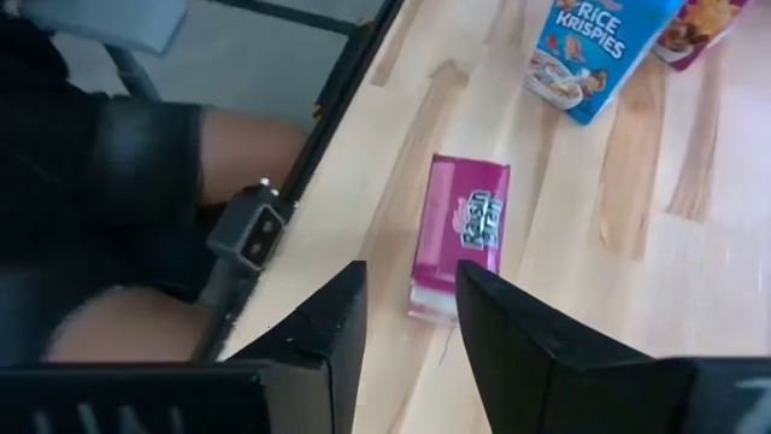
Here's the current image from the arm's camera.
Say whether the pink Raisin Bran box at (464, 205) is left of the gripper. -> no
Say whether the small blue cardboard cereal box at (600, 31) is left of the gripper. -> no
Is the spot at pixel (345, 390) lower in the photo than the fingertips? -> yes
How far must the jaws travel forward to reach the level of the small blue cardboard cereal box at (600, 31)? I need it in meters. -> 0.213 m
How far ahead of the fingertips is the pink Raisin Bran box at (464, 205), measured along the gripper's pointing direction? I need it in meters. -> 0.084 m
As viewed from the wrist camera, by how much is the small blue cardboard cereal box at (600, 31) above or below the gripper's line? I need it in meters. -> up 0.081 m
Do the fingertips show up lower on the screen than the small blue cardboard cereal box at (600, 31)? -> yes
